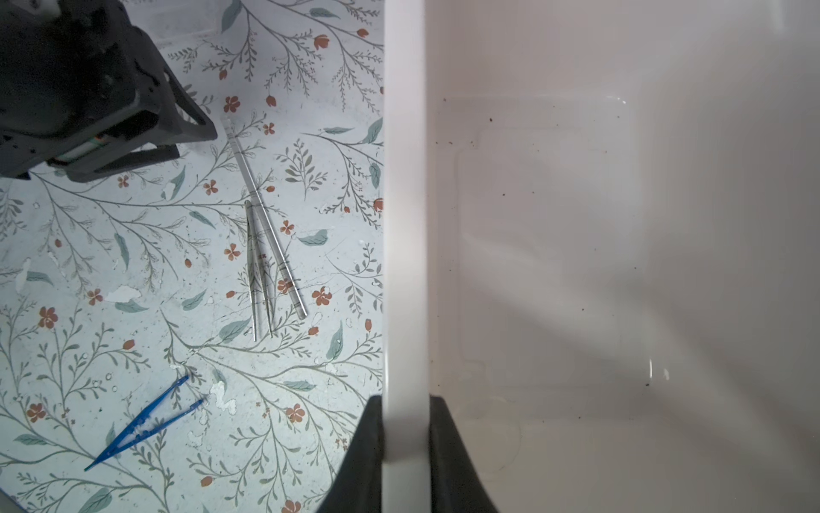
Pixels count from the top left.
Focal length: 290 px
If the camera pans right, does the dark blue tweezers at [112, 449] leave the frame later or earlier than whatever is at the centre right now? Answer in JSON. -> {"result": "earlier"}
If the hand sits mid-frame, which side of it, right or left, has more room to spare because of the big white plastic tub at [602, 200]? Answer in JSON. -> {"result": "left"}
